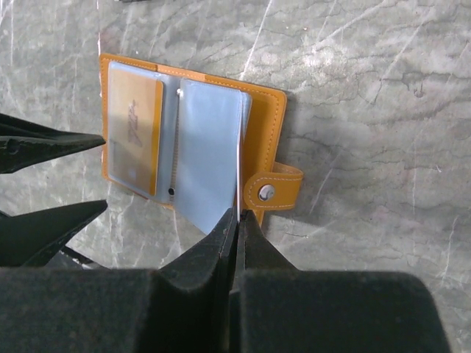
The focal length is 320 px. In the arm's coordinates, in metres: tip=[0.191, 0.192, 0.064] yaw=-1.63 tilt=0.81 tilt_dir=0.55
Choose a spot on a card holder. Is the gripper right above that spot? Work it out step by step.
Card holder: at (221, 113)
Going straight down, the gripper lands at: (270, 198)
Gap right in the picture ~ -0.037 m
Gap up in the picture ~ 0.044 m
Picture right, in the arm's axes = (cos(yaw), sin(yaw)) = (cos(-1.63), sin(-1.63)) = (-0.059, -0.998)
Picture up, in the arm's axes = (-sin(yaw), cos(yaw)) = (0.998, -0.059)
Move = gap right * picture right + gap up * picture up = -0.037 * (-0.059, -0.998) + 0.044 * (0.998, -0.059) = (0.046, 0.034) m
Target = tip + move = (0.191, 0.192) + (0.046, 0.034) = (0.237, 0.226) m
Distance to move = sqrt(0.046**2 + 0.034**2) = 0.057 m
Lined up (within 0.02 m)? 0.057 >= 0.02, so no
